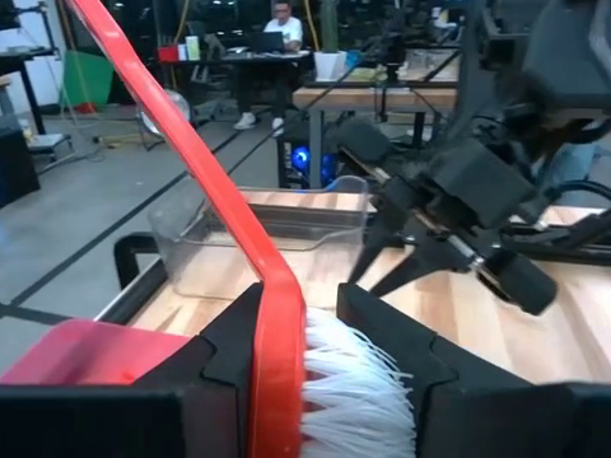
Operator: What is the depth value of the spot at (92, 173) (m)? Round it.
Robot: 3.4 m
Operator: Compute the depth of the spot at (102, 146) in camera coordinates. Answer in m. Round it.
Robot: 4.0 m
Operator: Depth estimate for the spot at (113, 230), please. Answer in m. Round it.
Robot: 2.5 m
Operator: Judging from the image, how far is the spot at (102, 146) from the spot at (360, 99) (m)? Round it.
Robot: 3.2 m
